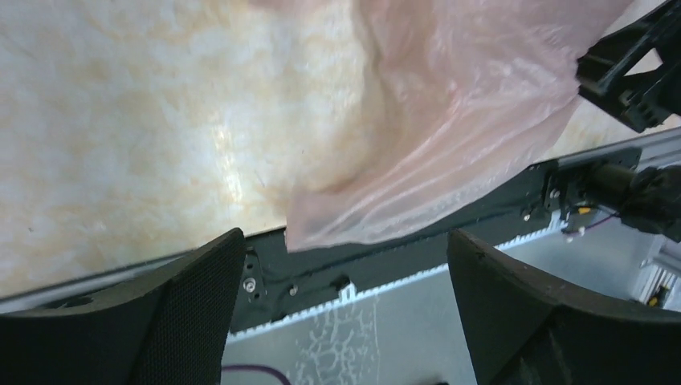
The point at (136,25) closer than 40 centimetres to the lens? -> yes
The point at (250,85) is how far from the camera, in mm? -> 298 millimetres
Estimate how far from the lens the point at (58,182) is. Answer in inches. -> 10.7 inches
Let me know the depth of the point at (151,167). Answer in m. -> 0.294 metres
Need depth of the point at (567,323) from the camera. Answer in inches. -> 2.6 inches
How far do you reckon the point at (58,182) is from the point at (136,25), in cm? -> 13.9 centimetres
